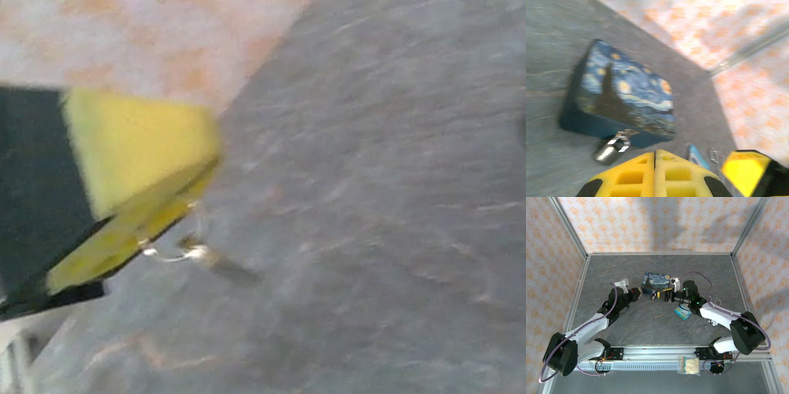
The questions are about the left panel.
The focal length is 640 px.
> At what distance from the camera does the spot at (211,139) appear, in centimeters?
around 18.4 cm
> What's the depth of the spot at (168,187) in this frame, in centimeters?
around 18.1 cm
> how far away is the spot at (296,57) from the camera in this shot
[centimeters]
around 59.9 cm
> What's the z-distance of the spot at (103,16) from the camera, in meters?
around 0.655 m
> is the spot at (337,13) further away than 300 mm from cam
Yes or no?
yes
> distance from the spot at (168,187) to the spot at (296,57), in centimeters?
around 44.1 cm
